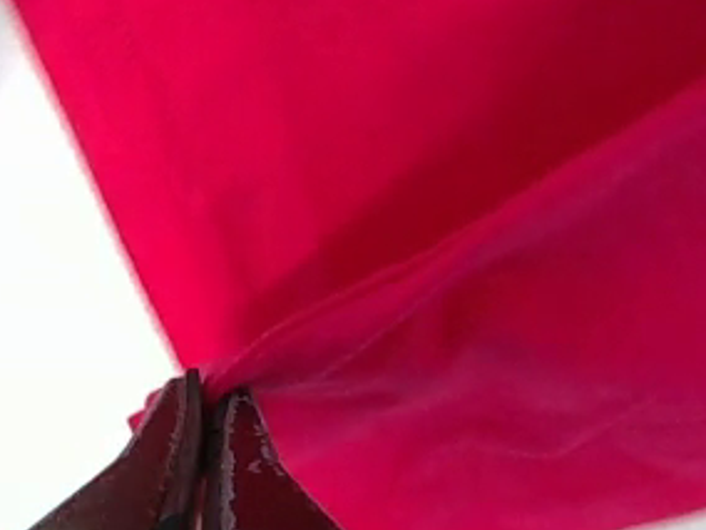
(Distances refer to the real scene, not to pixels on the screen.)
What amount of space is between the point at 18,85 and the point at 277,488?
0.139 meters

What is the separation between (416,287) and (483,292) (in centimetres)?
1.4

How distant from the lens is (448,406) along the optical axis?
7.66 inches

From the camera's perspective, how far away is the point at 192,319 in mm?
215

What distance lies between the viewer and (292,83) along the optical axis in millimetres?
197

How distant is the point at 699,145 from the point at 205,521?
12.1 cm

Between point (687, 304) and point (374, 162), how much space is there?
0.214 feet

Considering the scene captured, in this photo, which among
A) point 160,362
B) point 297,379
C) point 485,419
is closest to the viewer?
point 297,379

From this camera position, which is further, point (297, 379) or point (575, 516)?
point (575, 516)

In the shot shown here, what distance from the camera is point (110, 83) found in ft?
0.659

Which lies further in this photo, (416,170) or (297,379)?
(416,170)

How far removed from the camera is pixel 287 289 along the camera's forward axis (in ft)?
0.687

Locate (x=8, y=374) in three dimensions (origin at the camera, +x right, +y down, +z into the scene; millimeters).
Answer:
(-84, 27, 228)

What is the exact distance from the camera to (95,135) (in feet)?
0.672

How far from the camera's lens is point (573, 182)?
0.178 metres

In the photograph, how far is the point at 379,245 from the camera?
20.4 centimetres

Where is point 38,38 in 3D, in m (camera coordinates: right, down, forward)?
(-0.066, -0.047, 0.200)

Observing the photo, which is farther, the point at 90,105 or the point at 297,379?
the point at 90,105

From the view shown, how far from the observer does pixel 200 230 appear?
20.8 centimetres

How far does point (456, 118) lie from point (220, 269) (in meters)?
0.059

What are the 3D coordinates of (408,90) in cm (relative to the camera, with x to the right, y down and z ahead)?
(1.0, -3.4, 19.4)

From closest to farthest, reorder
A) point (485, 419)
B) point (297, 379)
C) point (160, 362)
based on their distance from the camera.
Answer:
point (297, 379)
point (485, 419)
point (160, 362)

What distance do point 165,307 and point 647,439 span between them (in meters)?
0.104
